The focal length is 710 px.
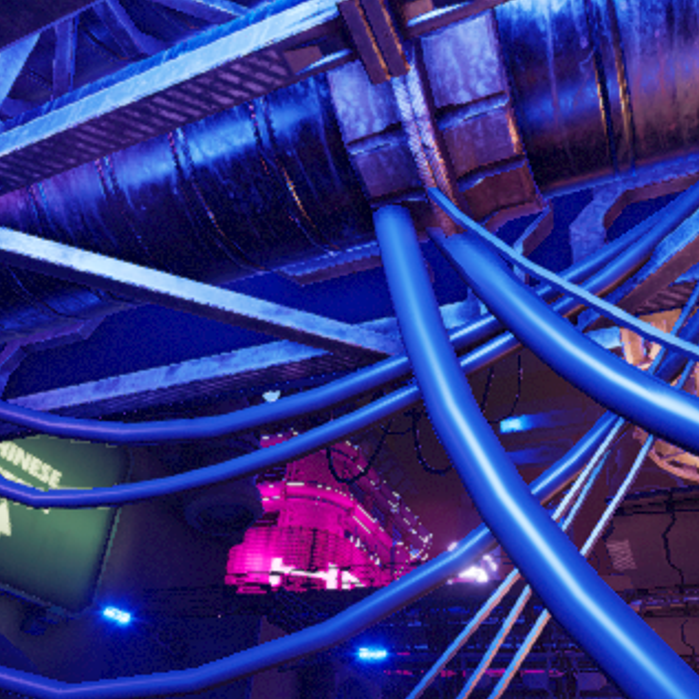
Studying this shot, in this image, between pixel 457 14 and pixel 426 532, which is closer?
pixel 457 14

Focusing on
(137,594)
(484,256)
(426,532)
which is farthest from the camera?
(426,532)

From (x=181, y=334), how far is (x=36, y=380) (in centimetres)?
157

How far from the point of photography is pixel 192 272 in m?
4.23

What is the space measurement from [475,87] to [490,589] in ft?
103

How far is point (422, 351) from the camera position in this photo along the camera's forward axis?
9.67 feet

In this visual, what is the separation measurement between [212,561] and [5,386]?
20644mm

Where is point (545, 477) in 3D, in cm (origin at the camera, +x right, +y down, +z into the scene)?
(91, 61, 326)

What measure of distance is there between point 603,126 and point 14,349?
5.12 metres

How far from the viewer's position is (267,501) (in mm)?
55120

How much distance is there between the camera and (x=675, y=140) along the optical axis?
10.7 ft

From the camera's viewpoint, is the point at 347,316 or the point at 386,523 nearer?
the point at 347,316

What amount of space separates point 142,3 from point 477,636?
3258 centimetres

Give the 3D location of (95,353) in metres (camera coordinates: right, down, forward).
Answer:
(-2.34, 0.08, 6.46)

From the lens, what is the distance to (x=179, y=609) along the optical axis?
23441mm

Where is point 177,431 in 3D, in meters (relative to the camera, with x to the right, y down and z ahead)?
(-1.06, 0.52, 4.27)

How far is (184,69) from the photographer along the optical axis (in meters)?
3.09

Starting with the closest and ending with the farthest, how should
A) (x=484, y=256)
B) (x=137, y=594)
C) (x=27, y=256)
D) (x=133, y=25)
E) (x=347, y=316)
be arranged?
(x=484, y=256), (x=27, y=256), (x=347, y=316), (x=133, y=25), (x=137, y=594)

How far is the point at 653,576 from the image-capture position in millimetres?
12141

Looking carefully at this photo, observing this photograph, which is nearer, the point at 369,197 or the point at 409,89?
the point at 409,89

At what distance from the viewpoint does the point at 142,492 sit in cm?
389

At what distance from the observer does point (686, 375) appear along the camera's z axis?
3230 mm

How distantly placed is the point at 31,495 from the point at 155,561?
20136mm
